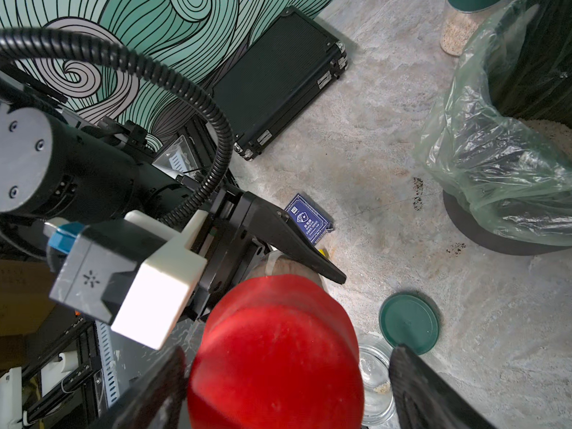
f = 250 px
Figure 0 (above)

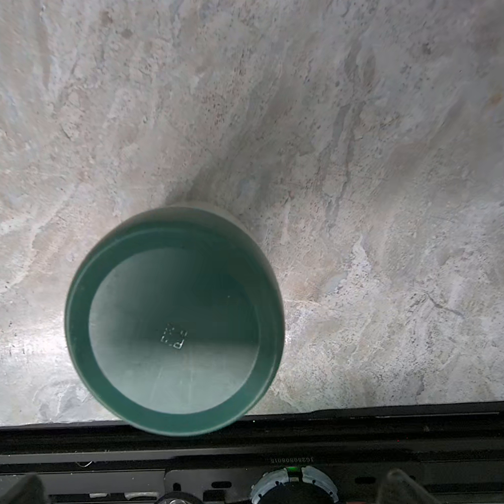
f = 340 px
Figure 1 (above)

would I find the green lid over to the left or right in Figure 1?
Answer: left
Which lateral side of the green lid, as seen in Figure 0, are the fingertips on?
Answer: left
